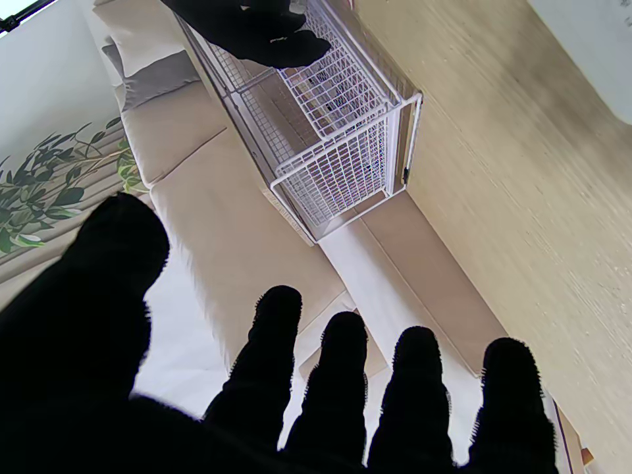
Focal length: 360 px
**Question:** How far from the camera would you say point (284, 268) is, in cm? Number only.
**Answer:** 58.2

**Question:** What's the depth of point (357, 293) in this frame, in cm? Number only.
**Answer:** 54.7

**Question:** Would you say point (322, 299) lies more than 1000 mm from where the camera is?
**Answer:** No

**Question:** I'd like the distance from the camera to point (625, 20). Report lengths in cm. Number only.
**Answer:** 14.0

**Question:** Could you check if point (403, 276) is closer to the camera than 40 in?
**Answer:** Yes

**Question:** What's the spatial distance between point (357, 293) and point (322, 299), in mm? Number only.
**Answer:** 56

